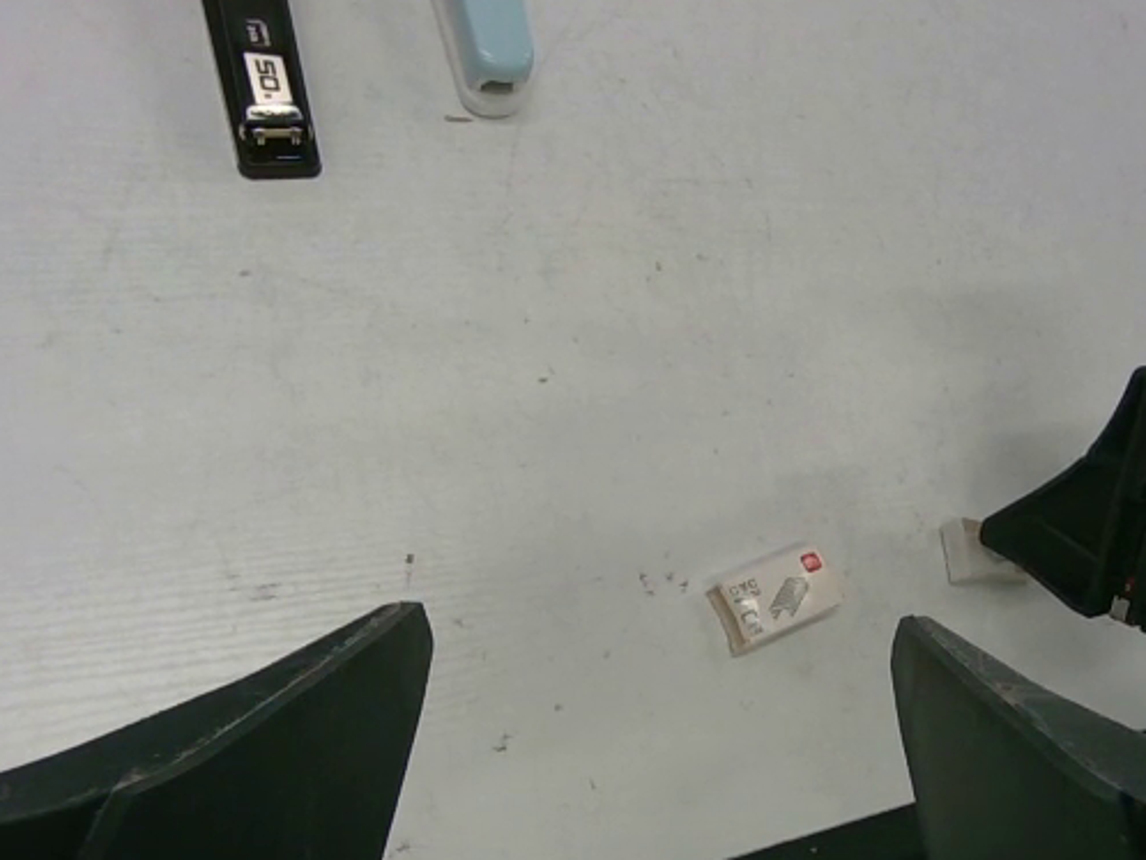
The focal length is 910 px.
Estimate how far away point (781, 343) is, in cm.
44.1
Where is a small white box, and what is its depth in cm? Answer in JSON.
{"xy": [781, 592], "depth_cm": 38.7}
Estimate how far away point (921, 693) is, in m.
0.128
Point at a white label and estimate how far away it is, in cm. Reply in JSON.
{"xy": [265, 67], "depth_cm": 34.8}
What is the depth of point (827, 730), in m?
0.397
